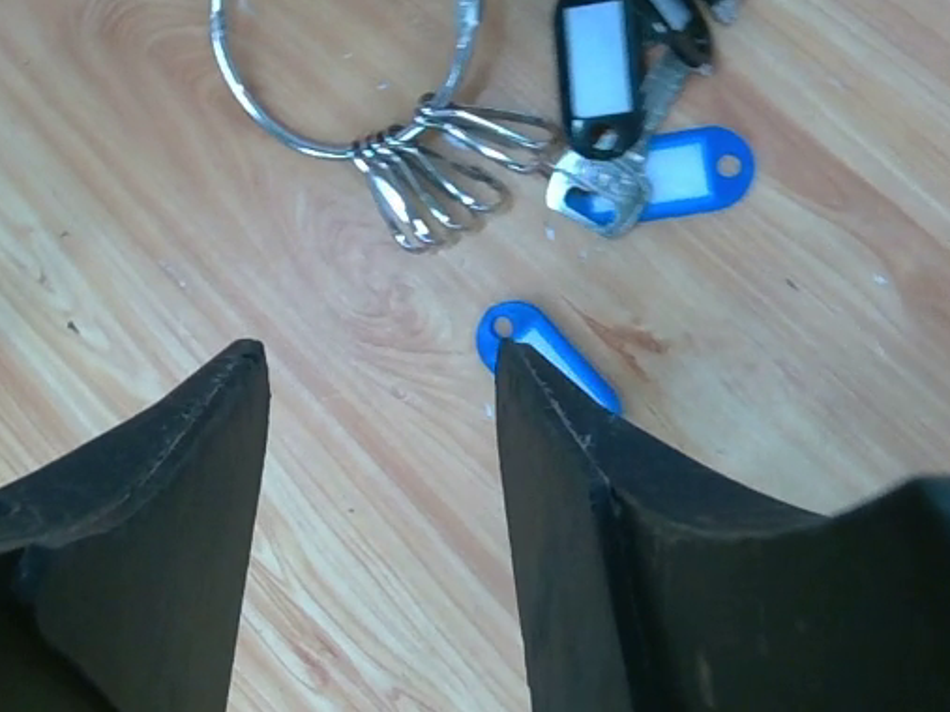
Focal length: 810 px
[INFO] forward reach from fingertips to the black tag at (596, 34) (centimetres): 10
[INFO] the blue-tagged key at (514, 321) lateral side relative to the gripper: right
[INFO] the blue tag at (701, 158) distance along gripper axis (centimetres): 7
